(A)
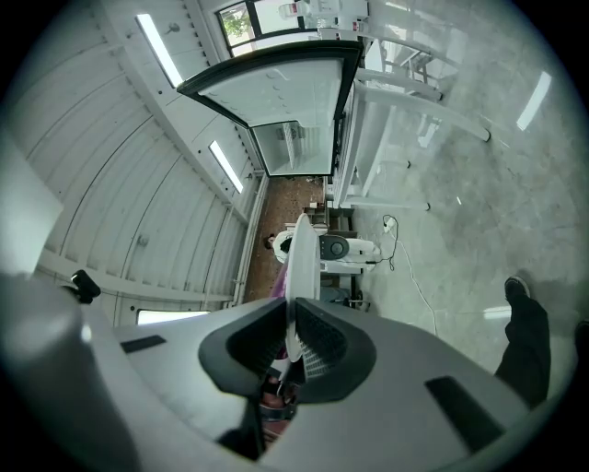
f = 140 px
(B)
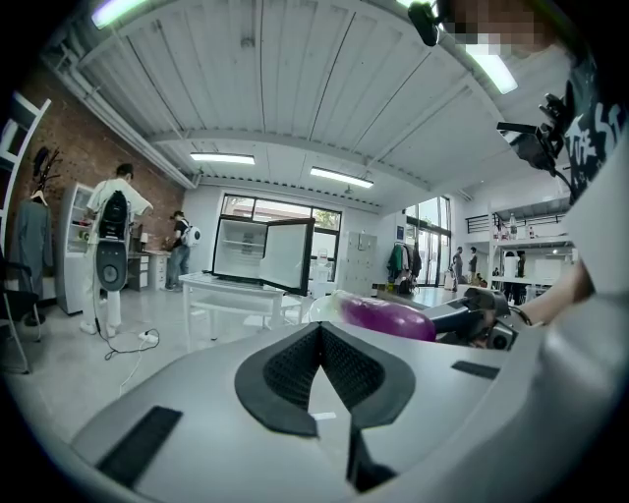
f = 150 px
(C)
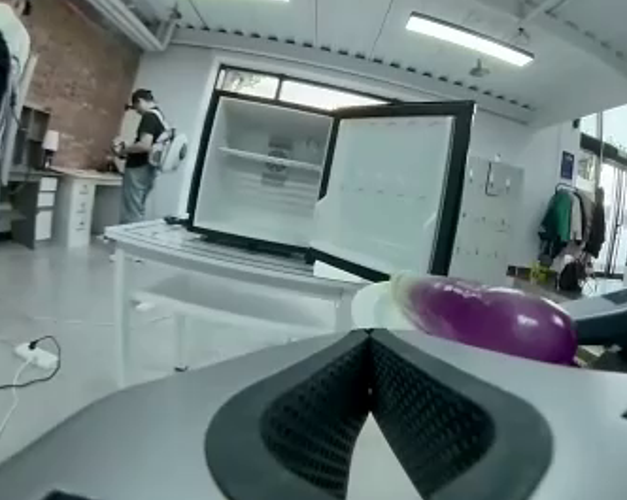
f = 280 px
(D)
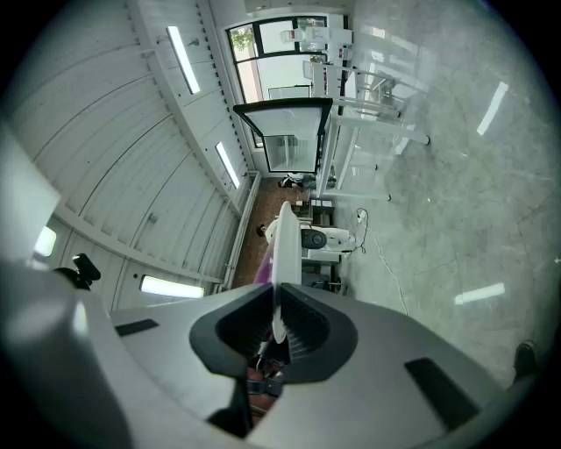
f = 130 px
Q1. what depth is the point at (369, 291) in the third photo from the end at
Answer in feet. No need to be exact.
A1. 13 ft

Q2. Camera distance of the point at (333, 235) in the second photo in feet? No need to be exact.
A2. 14 ft

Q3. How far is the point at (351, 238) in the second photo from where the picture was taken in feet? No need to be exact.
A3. 13 ft

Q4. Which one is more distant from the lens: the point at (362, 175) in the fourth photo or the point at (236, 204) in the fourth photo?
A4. the point at (236, 204) in the fourth photo

